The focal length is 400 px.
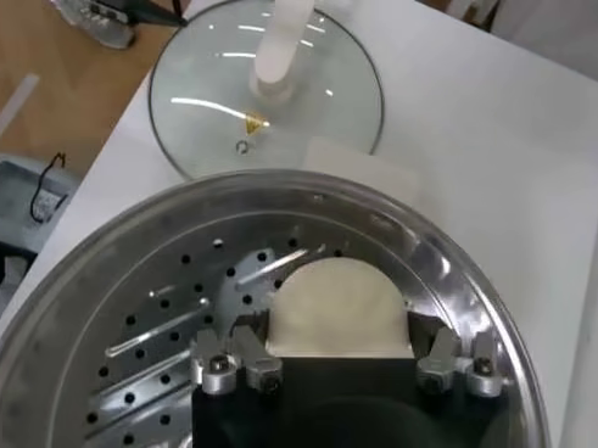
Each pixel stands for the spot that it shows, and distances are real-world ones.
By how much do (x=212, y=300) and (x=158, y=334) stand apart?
41mm

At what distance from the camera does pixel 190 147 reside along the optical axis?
0.473 m

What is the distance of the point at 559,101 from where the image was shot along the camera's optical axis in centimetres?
52.5

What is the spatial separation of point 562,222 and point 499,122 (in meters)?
0.149

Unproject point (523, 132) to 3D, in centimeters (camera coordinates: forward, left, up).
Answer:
(50.9, -29.5, 12.1)

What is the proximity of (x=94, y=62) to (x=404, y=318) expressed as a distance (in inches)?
57.52

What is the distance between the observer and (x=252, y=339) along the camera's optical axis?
0.179 metres

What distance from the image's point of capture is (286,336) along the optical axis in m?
0.210

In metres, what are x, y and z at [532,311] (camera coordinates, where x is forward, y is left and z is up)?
(0.448, -0.273, -0.101)

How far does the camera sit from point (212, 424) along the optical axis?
13.2cm

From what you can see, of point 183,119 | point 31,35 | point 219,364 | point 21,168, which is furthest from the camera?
point 31,35

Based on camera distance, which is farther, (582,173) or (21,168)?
(21,168)

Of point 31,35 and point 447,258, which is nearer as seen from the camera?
point 447,258

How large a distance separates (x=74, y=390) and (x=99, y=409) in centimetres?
2.0

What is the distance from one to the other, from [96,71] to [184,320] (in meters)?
1.330

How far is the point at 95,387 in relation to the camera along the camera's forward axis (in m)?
0.263

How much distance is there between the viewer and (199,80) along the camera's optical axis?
496mm

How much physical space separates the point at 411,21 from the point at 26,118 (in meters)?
1.239

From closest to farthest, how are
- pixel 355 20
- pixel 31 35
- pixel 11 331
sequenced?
pixel 11 331 → pixel 355 20 → pixel 31 35

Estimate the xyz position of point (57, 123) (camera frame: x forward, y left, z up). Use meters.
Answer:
(1.274, 0.750, 0.313)

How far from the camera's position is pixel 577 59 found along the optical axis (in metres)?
0.678

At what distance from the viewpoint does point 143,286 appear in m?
0.278

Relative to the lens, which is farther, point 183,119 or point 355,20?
point 355,20
